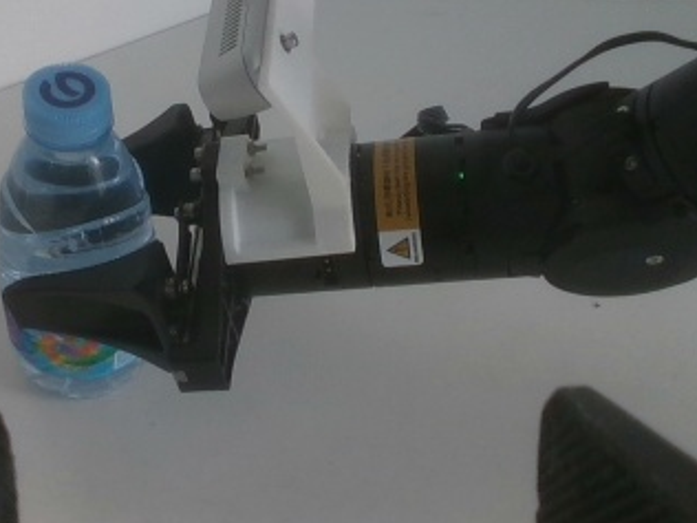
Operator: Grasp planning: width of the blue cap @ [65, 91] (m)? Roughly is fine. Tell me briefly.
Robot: The real width of the blue cap @ [65, 91] is roughly 0.03 m.
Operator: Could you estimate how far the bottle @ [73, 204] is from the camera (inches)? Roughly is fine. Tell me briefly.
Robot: The camera sees the bottle @ [73, 204] at a depth of 15 in.
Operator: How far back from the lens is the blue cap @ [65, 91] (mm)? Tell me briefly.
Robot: The distance between the lens and the blue cap @ [65, 91] is 380 mm.
